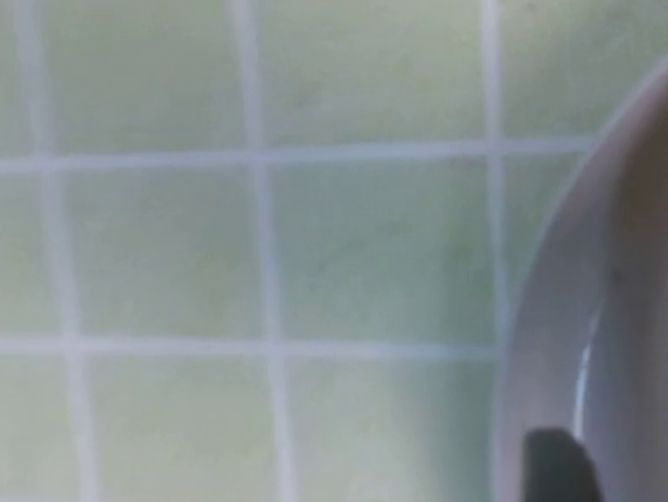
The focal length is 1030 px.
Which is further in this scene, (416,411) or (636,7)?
(416,411)

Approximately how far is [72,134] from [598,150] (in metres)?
0.11

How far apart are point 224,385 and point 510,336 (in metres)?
0.07

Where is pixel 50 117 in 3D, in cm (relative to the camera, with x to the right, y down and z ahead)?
(-6.2, -2.9, 23.6)

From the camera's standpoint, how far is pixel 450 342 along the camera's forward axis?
0.22 meters

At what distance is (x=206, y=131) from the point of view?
22.6 cm

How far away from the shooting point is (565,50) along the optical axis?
0.661 ft

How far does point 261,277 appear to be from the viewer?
0.751 ft

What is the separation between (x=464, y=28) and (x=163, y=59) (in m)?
0.06

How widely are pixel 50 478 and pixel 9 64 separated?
0.10m

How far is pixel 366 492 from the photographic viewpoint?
9.02 inches

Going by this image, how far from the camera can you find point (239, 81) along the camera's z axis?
221 mm

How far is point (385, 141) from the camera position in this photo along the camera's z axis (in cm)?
21.6

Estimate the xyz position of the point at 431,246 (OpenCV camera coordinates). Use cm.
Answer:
(2.1, -0.1, 21.7)

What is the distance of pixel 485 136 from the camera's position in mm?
210

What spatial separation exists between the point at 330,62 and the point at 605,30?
56 millimetres

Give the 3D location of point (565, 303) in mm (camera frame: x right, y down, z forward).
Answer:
(46, 10, 204)

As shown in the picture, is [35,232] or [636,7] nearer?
[636,7]

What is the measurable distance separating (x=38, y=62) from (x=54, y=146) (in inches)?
0.72

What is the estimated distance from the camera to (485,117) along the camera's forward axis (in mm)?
209

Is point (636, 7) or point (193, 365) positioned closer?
point (636, 7)
